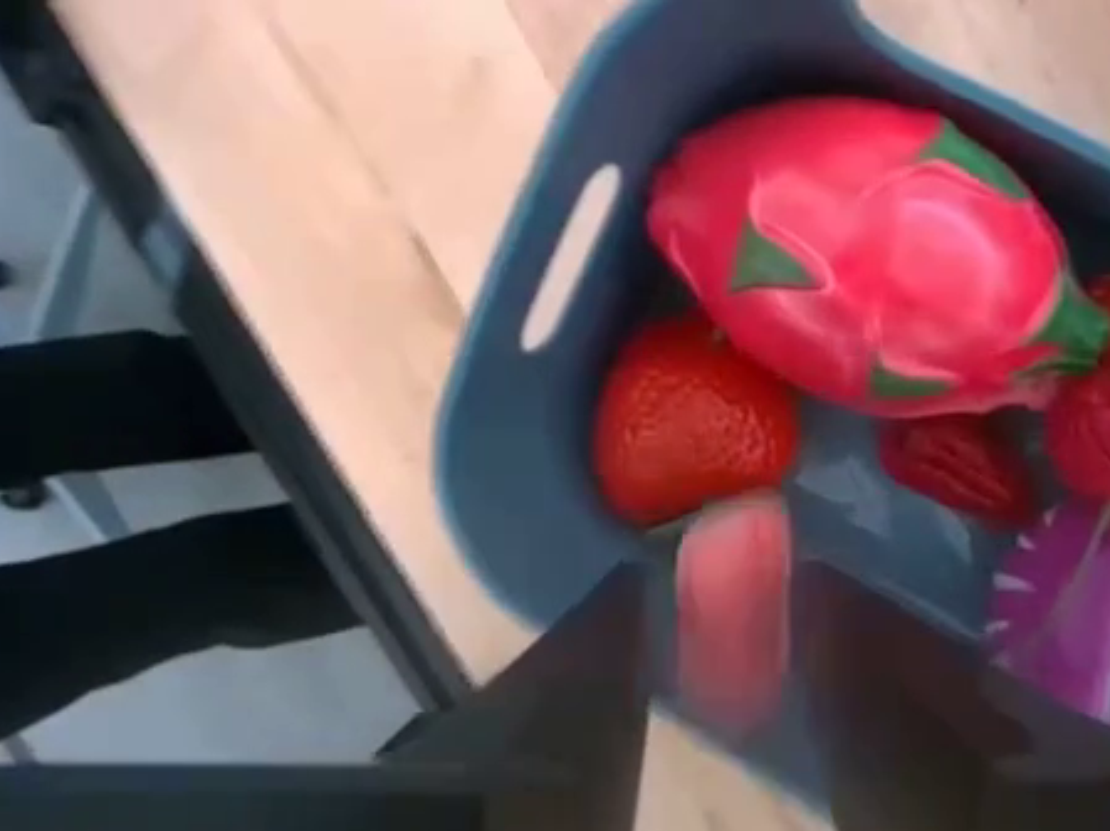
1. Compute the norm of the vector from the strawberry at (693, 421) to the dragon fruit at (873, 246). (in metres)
Somewhere around 0.043 metres.
